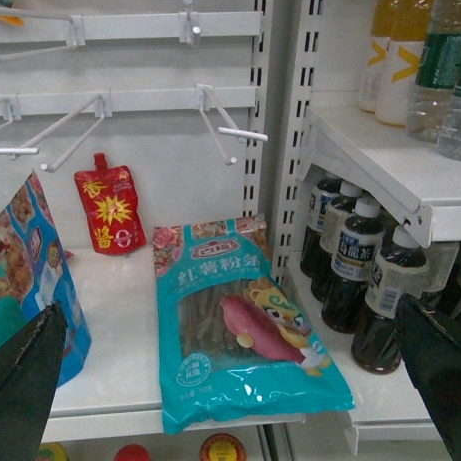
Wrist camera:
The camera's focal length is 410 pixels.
The forward offset of the teal snack bag at pixel (241, 353) from the gripper's fingertips along the approach axis is 24.7cm.
To reach the teal snack bag at pixel (241, 353), the hand has to go right.
Pointing the TCP at the teal snack bag at pixel (241, 353) means moving it in the image down.
